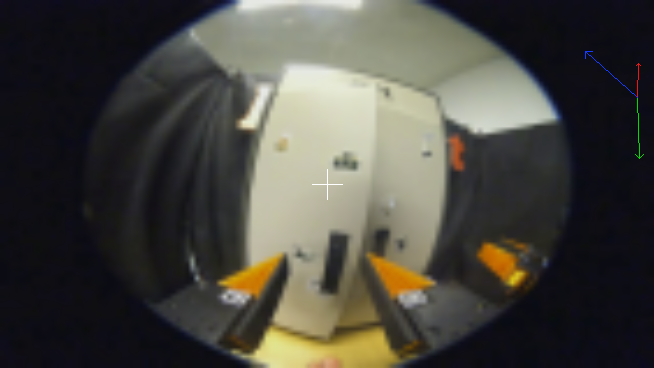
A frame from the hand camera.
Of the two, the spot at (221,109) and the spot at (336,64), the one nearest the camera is the spot at (221,109).
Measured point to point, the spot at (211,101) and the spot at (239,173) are 19.3 inches apart.
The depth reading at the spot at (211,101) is 23.1 inches.
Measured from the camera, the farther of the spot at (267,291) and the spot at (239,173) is the spot at (239,173).
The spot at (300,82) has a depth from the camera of 13.9 inches.
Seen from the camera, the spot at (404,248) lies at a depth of 11.9 inches.
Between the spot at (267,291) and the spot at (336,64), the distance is 74.9 inches.
